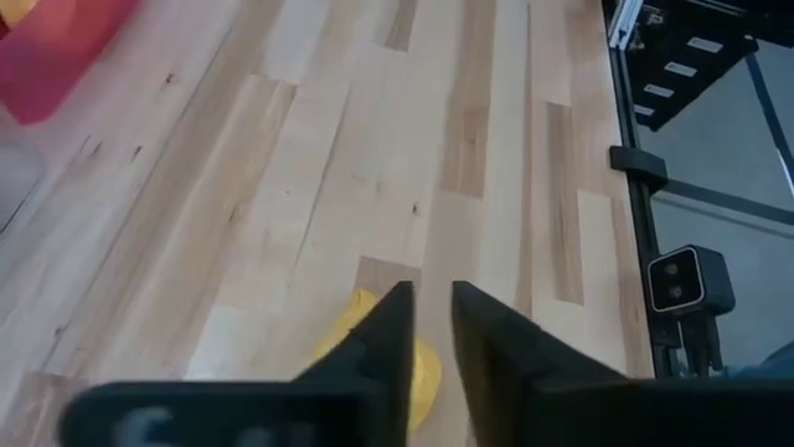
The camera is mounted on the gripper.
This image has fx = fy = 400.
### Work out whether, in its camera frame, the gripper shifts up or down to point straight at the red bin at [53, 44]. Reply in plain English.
Move the hand up.

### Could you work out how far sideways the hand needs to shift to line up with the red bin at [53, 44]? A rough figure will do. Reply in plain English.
It's 255 mm to the left.

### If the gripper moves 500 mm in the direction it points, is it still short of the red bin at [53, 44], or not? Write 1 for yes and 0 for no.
0

